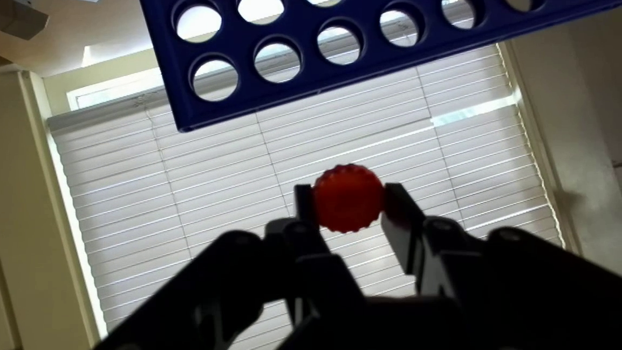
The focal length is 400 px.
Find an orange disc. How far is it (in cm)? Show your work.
Location: (347, 190)
Edges: (314, 198), (382, 198)
Span in pixels = 382 - 314 = 68 px
Actual span ~ 2.7 cm
Depth = focal length * actual span / span in pixels = 400 * 2.7 / 68 = 15.9 cm
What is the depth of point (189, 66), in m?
0.203
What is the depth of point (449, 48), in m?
0.210
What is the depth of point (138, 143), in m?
0.729
